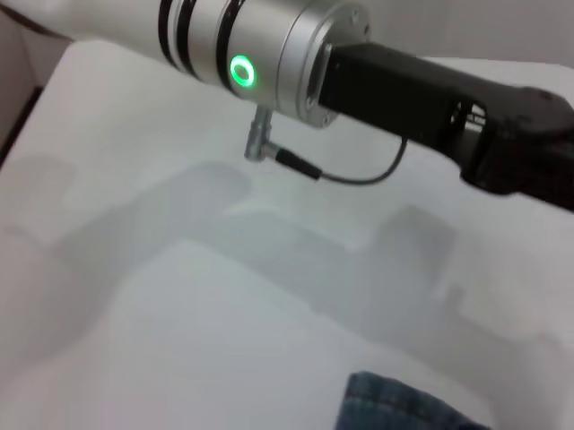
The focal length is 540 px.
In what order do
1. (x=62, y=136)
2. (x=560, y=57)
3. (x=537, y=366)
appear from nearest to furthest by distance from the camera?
1. (x=537, y=366)
2. (x=62, y=136)
3. (x=560, y=57)

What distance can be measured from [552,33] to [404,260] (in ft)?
1.511

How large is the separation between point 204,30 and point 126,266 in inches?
7.61

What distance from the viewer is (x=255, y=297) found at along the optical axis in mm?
373

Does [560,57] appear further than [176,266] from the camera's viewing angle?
Yes

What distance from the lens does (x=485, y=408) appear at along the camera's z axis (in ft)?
1.081

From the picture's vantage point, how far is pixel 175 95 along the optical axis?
21.36 inches

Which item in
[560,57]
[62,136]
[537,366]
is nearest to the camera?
[537,366]

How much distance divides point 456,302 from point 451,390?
0.069m

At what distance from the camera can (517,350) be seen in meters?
0.360

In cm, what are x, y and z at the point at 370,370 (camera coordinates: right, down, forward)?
(4.9, 9.7, 34.1)

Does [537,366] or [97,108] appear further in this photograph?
[97,108]

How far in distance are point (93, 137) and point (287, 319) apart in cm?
25.4

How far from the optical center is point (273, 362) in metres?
0.339

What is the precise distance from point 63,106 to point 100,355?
0.279 metres

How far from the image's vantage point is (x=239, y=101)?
0.542 metres

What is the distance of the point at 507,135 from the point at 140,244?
27.3cm

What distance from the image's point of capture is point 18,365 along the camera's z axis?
0.328 m

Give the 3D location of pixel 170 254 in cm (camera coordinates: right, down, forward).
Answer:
(-8.9, 2.8, 39.6)

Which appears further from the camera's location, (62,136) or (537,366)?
(62,136)

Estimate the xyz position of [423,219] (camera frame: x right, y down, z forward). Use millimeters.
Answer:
(106, 2, 441)

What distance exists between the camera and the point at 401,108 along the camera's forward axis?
0.793 ft

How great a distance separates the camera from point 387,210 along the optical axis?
445 millimetres
